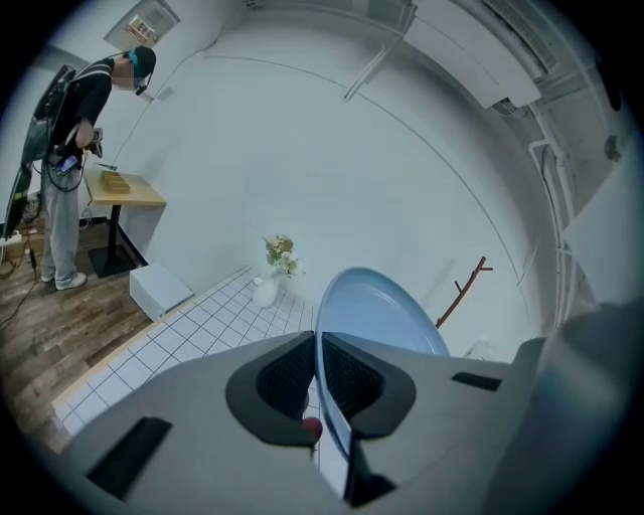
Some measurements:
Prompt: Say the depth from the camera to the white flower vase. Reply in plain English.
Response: 61.6 cm, roughly.

